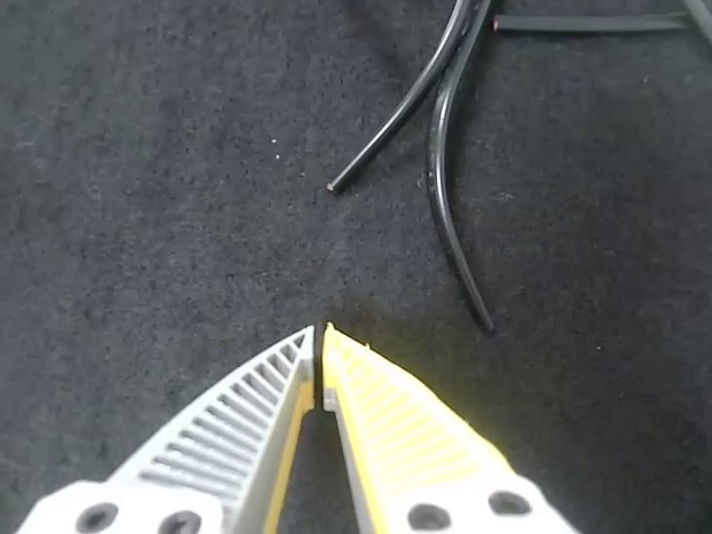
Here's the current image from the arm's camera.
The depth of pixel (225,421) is 9.3 centimeters.
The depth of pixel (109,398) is 13.1 centimeters.
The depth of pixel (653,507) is 13.3 centimeters.
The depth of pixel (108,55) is 14.0 centimeters.
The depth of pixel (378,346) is 13.4 centimeters.
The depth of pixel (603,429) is 13.4 centimeters.
